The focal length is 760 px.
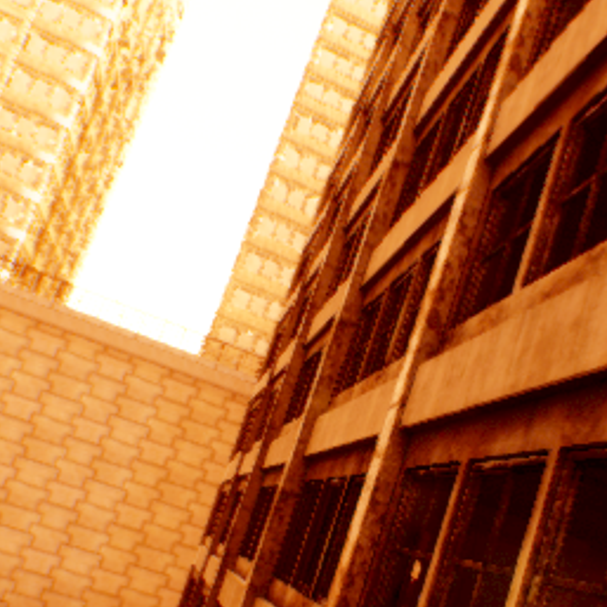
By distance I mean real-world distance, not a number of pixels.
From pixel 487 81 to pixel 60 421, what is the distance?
39.4 metres

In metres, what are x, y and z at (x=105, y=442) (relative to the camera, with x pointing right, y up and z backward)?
(-11.60, -8.60, -45.08)

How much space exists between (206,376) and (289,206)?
19.1 metres

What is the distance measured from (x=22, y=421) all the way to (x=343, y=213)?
106 ft

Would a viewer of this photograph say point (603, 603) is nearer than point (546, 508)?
Yes

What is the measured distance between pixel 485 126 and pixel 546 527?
17.6 ft

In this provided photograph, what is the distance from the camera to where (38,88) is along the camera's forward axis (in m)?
59.9

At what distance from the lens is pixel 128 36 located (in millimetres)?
67878

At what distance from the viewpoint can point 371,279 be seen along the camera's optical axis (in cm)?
1238

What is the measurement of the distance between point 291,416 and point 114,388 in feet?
102

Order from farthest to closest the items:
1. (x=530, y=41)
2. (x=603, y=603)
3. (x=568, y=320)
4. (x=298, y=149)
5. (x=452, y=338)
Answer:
1. (x=298, y=149)
2. (x=530, y=41)
3. (x=452, y=338)
4. (x=568, y=320)
5. (x=603, y=603)

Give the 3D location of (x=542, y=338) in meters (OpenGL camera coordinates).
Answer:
(1.59, -0.26, -4.91)

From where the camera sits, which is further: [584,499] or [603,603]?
[584,499]

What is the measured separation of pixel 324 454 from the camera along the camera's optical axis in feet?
35.7

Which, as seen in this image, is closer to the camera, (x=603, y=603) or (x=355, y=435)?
(x=603, y=603)

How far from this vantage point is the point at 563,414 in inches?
176

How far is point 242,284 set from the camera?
58.9 meters

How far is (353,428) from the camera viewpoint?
367 inches

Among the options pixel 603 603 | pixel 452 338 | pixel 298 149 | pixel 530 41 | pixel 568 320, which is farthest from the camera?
pixel 298 149

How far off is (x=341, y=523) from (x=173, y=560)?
126 feet

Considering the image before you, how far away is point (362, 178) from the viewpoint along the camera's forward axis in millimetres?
19098

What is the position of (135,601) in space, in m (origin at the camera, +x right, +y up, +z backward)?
(-9.82, -17.72, -42.96)

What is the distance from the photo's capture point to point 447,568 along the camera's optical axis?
5.33m
